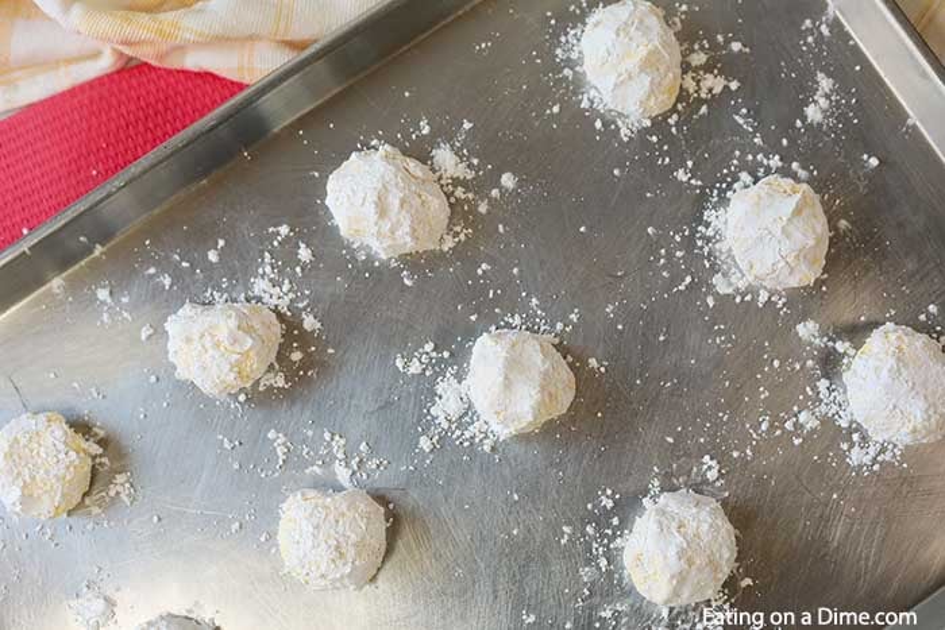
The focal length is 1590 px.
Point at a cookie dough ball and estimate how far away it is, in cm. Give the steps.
Position in the image: (388, 203)
Edges: (331, 174), (444, 232)
Size in the image = sqrt((444 - 331)^2 + (232 - 174)^2) = 127 px
Real size: about 3.7 cm
Distance from the camera = focal length * real size / size in the image = 1590 * 3.7 / 127 = 46.3 cm
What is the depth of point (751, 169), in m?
0.481
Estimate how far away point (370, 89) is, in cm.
48.2
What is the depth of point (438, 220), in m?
0.468
